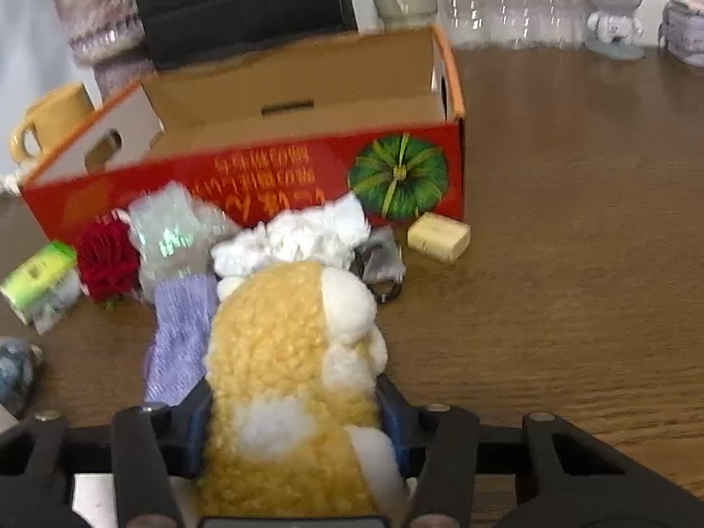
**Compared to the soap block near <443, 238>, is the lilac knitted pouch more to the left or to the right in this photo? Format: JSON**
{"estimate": "left"}

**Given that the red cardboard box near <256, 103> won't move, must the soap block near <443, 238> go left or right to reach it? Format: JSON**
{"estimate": "left"}

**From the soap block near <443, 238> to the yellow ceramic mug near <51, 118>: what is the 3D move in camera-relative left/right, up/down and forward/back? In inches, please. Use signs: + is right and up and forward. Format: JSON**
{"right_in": -16.3, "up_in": 7.3, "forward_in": 11.8}

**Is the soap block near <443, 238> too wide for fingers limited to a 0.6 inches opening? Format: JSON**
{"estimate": true}

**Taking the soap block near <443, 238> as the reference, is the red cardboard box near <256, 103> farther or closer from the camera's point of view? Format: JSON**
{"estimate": "farther"}

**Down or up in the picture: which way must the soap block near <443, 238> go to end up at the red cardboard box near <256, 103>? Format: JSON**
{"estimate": "up"}

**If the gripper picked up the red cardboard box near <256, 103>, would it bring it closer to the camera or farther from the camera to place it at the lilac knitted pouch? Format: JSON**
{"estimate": "closer"}

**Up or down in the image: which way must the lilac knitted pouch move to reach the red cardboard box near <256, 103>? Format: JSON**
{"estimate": "up"}

